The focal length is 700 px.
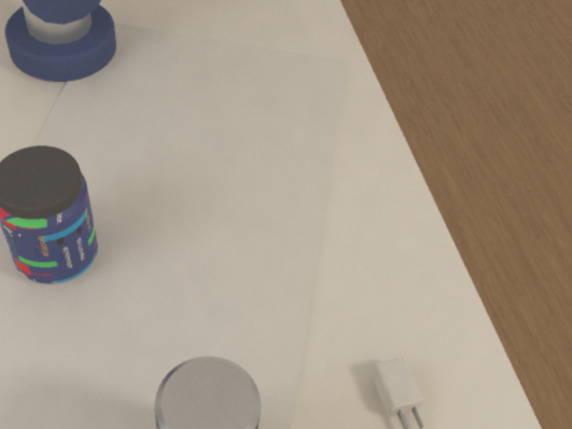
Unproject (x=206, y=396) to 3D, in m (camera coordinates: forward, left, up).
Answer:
(0.429, 0.049, -0.112)

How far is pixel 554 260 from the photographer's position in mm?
1680

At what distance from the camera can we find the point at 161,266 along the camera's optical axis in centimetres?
63.2

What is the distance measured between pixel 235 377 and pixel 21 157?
0.264 meters

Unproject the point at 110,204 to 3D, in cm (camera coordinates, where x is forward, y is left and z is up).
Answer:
(67.2, 17.0, 1.0)

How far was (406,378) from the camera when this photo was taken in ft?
1.860

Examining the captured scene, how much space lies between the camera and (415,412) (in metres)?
0.559

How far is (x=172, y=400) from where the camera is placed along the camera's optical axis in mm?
425

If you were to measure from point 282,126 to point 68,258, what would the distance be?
0.287 meters

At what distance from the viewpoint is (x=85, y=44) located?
0.764 meters

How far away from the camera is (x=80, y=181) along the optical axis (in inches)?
21.80

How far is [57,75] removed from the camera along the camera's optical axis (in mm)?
762

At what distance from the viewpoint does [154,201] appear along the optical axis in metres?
0.680

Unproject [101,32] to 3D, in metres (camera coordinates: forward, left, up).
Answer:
(0.779, 0.207, 0.203)
